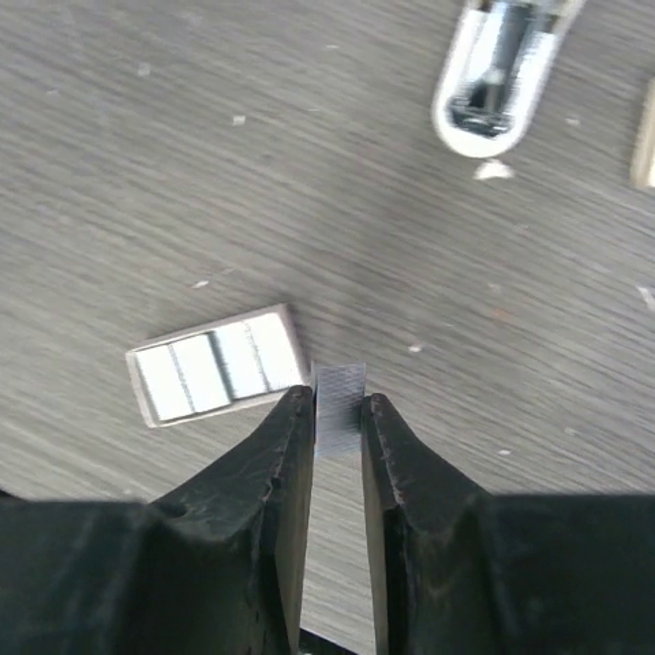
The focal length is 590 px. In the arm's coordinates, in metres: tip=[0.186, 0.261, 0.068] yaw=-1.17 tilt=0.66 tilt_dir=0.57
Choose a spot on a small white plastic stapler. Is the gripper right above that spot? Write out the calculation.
Small white plastic stapler: at (498, 66)
Where the gripper would land: (335, 406)
Error right in the image ≈ 0.040 m
Error up in the image ≈ 0.087 m
Image right, in the arm's axes = (cos(yaw), sin(yaw)) = (cos(-1.17), sin(-1.17)) = (0.390, -0.921)
Image up, in the arm's axes = (-sin(yaw), cos(yaw)) = (0.921, 0.390)
Move = error right * image right + error up * image up = 0.040 * (0.390, -0.921) + 0.087 * (0.921, 0.390) = (0.096, -0.003) m
Goal = tip + move = (0.186, 0.261) + (0.096, -0.003) = (0.282, 0.258) m
Distance to move = sqrt(0.096^2 + (-0.003)^2) = 0.096 m
Lined up (within 0.02 m)? 0.096 >= 0.02, so no
